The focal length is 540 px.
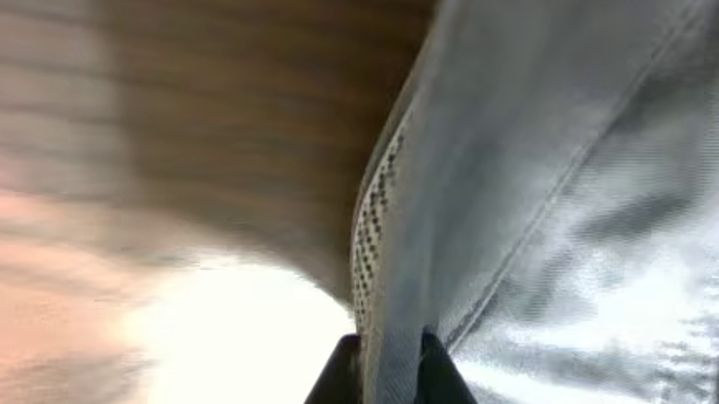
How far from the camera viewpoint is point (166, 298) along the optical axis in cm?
10.5

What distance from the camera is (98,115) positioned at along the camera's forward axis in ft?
0.29

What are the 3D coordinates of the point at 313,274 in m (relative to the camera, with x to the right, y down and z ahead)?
(-0.009, 0.014, 0.106)

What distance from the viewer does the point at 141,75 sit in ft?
0.28

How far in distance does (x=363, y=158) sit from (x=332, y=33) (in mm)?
22

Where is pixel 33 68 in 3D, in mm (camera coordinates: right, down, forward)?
(-49, -20, 83)

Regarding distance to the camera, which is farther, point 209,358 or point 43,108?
point 209,358

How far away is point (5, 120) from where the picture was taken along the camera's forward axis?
0.283ft

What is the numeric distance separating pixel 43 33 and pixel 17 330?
57 millimetres

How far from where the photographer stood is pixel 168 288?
4.10 inches

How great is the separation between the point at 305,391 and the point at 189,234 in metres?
0.05

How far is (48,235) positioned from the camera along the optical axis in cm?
9.6

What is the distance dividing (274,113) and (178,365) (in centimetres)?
5.8

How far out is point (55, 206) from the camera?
0.308 feet

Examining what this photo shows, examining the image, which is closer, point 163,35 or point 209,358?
point 163,35

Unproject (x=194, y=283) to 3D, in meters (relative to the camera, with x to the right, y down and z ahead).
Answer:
(-0.031, 0.015, 0.104)

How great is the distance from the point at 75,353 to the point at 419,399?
0.242 ft

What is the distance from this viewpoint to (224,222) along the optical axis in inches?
3.88

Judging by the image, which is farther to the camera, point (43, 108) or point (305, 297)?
point (305, 297)

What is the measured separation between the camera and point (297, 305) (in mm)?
109
